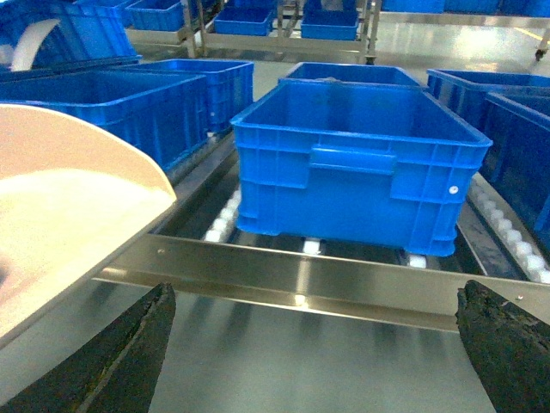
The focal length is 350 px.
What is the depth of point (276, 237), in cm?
51.6
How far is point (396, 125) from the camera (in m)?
0.807
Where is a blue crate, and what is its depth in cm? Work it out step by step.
Pixel: (357, 158)
Edges: (235, 139), (477, 170)
Apparent size = sqrt((477 - 235)**2 + (170 - 139)**2) = 244 px
Real size ~ 30.1 cm
Depth = focal length * real size / apparent size = 350 * 30.1 / 244 = 43.2 cm
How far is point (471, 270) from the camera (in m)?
0.456
